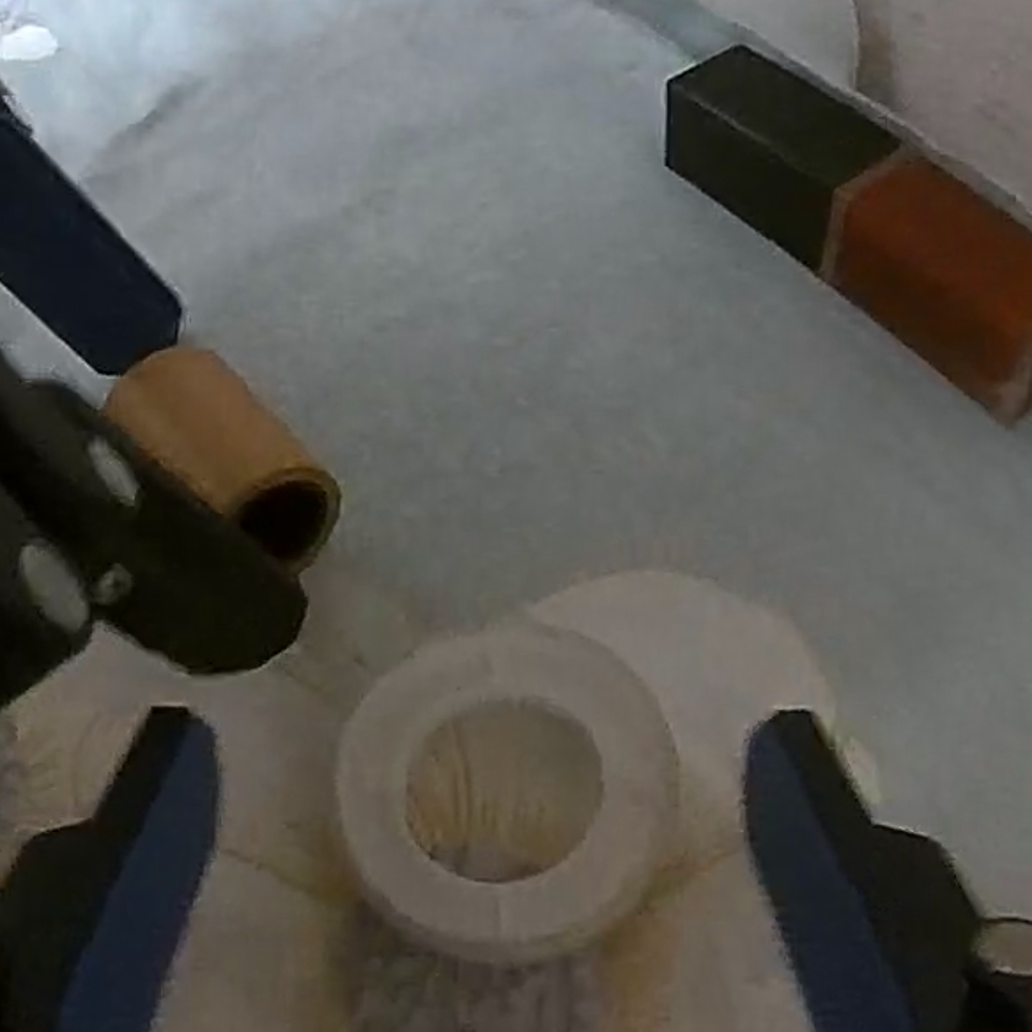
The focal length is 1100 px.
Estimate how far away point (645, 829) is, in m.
0.12
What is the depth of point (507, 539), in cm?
15.5
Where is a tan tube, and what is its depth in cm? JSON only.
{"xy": [238, 448], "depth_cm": 14.5}
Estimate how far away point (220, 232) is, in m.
0.20
